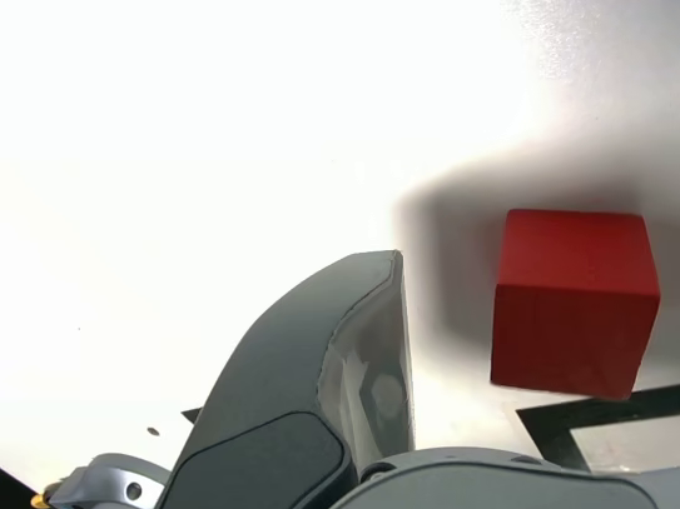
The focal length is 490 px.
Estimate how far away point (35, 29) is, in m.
0.155
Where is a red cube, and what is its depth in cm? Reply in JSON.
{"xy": [577, 290], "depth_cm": 12.2}
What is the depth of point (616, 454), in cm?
21.7
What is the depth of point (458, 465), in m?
0.062
